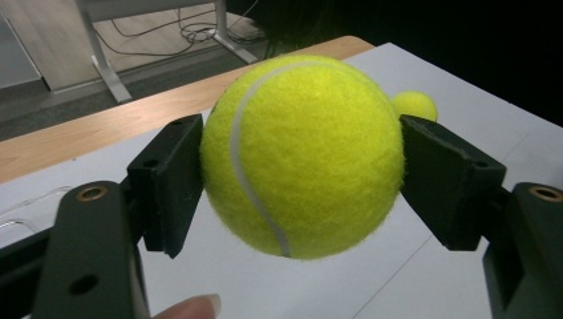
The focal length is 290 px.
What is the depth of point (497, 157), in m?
0.386
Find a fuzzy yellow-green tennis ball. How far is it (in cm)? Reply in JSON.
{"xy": [303, 161], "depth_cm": 8.0}
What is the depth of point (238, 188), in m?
0.087
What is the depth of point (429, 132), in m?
0.093
